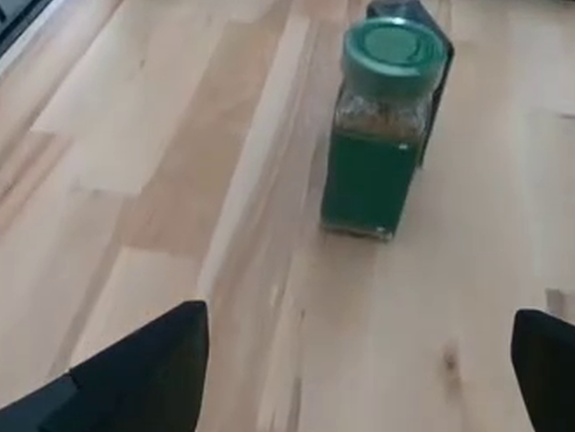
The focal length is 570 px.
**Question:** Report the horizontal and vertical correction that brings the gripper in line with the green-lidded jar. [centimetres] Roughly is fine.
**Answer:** right: 2 / up: 1

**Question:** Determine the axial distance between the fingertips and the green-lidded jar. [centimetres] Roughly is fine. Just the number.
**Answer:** 15

